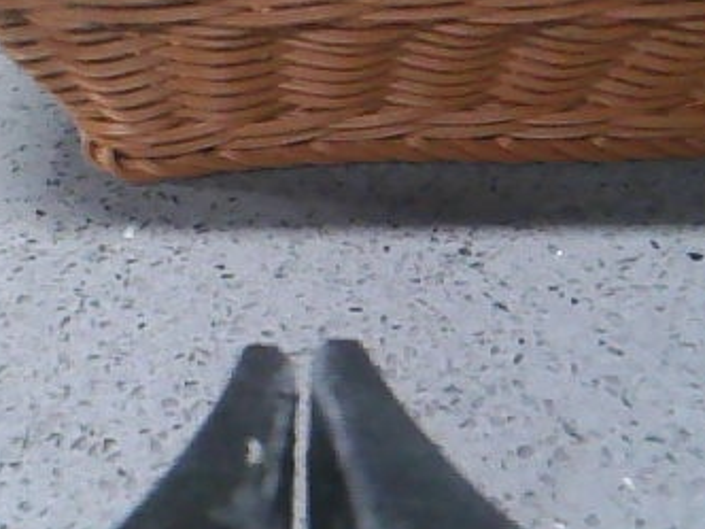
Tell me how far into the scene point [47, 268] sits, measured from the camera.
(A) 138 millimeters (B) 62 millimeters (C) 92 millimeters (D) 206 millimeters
D
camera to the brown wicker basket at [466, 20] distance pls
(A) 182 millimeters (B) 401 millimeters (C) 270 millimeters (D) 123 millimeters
A
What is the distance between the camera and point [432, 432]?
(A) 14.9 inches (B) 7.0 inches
B
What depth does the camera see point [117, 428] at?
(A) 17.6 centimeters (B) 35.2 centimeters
A
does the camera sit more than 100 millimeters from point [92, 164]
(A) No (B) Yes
B
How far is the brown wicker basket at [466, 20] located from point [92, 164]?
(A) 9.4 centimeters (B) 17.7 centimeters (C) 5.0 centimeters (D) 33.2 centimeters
A
